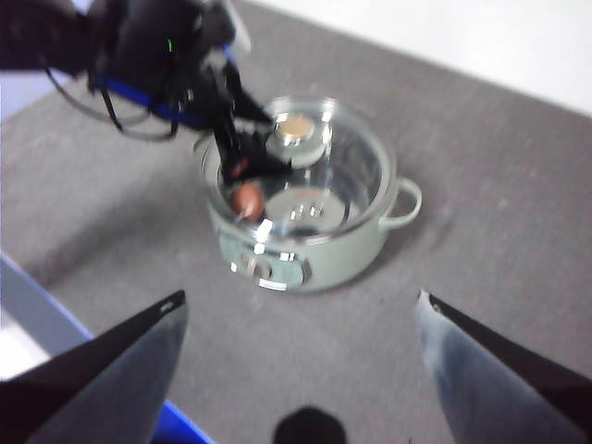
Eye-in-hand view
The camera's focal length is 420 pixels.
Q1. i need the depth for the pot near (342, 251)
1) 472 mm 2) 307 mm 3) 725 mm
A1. 1

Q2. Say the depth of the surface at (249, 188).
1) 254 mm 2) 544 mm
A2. 2

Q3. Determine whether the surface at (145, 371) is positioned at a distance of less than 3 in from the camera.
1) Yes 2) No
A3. 2

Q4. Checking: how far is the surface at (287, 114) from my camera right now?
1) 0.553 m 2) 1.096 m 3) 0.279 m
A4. 1

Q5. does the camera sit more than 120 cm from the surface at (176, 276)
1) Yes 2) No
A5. 2

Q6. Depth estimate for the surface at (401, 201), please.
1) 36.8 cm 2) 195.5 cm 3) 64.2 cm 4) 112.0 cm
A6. 3

